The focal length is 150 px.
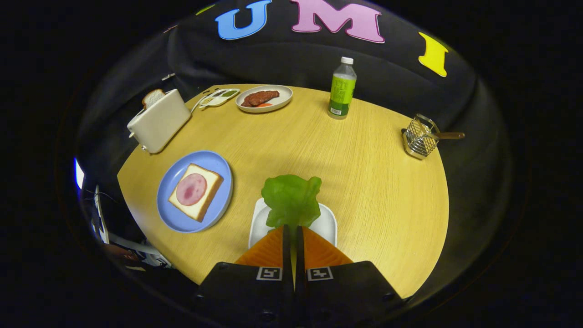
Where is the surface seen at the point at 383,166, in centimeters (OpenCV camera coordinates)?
(20.2, -0.8, 30.4)

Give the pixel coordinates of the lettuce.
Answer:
(291, 199)

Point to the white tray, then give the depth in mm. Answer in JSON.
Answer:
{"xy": [329, 218], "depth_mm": 236}

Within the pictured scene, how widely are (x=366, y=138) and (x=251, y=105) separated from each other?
0.381m

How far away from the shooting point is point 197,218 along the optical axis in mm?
221

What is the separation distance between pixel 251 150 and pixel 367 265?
1.115 ft

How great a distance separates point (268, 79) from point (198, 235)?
75.9 cm

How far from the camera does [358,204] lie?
0.257 meters

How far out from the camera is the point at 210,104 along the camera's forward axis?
48.2 centimetres

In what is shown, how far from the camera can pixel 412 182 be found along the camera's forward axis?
0.276 m

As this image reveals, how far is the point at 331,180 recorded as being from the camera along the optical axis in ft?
0.956

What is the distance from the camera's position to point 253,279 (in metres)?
0.056

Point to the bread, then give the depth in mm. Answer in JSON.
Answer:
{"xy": [196, 191], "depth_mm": 246}

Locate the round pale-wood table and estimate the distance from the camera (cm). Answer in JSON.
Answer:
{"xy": [364, 182], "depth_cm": 28.3}

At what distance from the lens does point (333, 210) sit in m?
0.253

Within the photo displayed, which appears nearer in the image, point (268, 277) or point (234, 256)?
point (268, 277)

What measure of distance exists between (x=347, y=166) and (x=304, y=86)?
50.9cm

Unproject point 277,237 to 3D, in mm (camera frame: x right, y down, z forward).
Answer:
(-16, 69, 121)

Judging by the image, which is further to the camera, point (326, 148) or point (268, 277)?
point (326, 148)

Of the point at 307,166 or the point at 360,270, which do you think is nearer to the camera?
the point at 360,270

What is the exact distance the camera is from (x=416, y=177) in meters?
0.284
